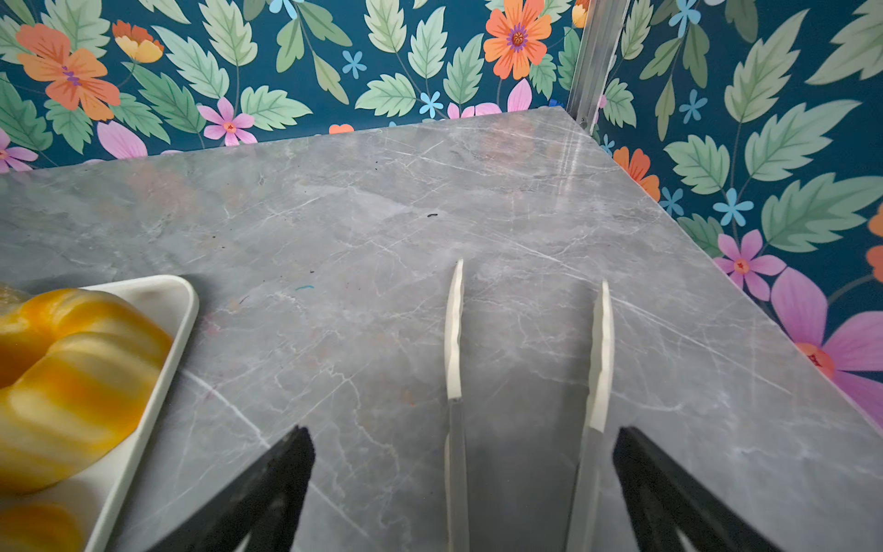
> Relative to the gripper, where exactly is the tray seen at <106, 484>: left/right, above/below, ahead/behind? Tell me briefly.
Head 6.7 inches left, 2.7 inches down and 1.2 inches forward.
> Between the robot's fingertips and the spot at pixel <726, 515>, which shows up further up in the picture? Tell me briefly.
The robot's fingertips are further up in the picture.
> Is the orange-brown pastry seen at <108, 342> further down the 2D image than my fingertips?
No.
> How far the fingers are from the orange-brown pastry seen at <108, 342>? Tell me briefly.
It measures 7.4 inches.
